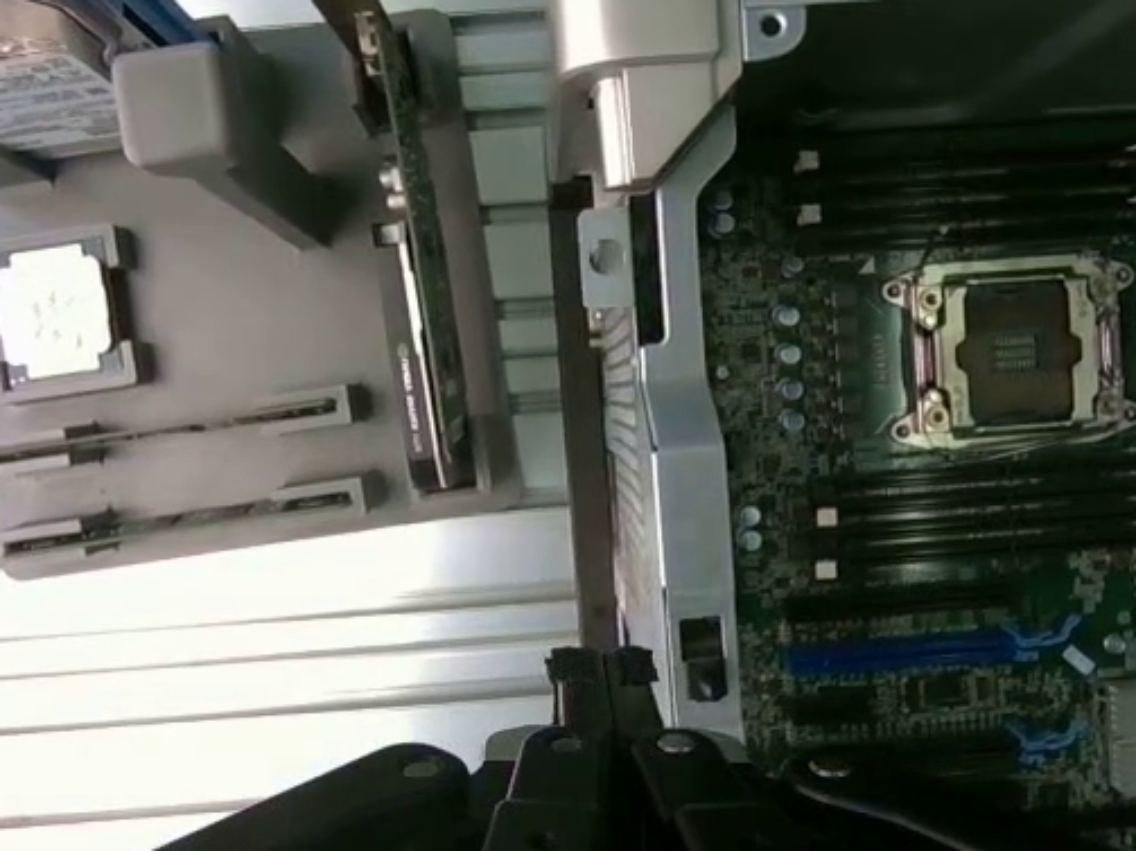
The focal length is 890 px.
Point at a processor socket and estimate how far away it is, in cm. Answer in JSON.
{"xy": [1017, 364], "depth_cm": 35.3}
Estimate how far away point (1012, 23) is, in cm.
24.0
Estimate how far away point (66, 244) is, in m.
0.349
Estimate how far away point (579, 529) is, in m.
0.357
